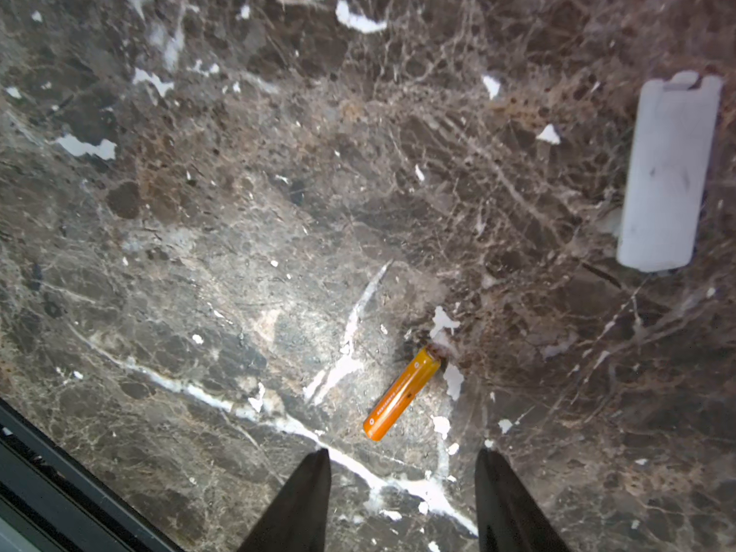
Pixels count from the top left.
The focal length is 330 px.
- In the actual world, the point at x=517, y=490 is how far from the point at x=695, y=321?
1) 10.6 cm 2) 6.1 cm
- 1) 10.6 cm
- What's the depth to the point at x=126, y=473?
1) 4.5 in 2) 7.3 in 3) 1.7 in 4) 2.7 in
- 2) 7.3 in
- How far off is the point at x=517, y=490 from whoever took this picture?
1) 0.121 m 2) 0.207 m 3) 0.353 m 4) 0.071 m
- 4) 0.071 m
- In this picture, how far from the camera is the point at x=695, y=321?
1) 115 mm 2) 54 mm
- 1) 115 mm
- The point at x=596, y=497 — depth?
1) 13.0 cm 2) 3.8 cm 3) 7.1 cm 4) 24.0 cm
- 1) 13.0 cm
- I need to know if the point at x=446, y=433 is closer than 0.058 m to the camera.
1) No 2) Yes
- 1) No
